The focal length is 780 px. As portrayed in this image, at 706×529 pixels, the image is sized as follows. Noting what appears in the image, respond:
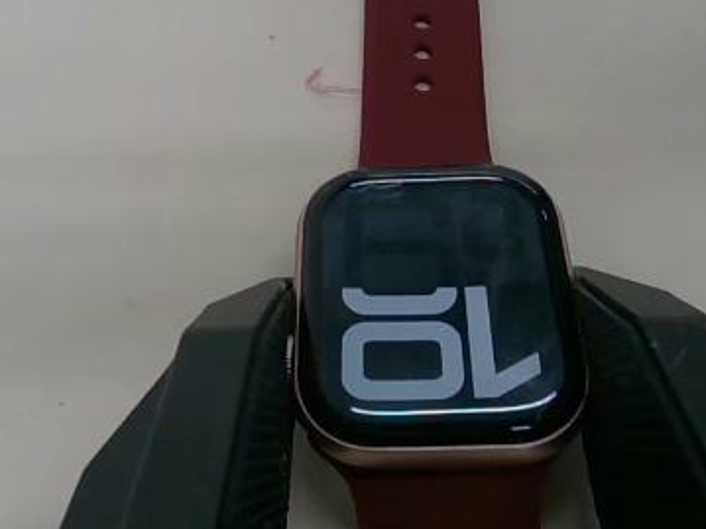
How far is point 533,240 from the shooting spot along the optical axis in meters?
0.10

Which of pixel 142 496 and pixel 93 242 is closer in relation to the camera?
pixel 142 496

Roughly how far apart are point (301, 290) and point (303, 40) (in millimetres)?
51

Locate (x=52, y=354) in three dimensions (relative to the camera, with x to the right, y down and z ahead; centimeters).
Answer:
(-4.1, 1.2, 10.6)

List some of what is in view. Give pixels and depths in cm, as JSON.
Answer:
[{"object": "watch", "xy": [435, 323], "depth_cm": 9.1}]

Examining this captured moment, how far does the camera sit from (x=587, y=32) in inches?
4.94

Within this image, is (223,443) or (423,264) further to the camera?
(423,264)

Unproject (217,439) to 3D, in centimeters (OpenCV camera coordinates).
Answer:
(-1.1, 1.5, 6.6)

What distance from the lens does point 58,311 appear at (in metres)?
0.11

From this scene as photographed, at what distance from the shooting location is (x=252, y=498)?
6.8 centimetres

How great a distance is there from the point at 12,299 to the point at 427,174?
2.39 inches

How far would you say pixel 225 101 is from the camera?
0.408 feet

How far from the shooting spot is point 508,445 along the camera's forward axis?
0.09 metres

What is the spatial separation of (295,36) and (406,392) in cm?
6.8

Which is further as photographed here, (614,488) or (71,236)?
(71,236)

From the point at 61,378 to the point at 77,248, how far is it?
0.76 inches

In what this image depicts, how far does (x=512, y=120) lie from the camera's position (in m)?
0.12

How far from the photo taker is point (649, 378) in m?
0.07
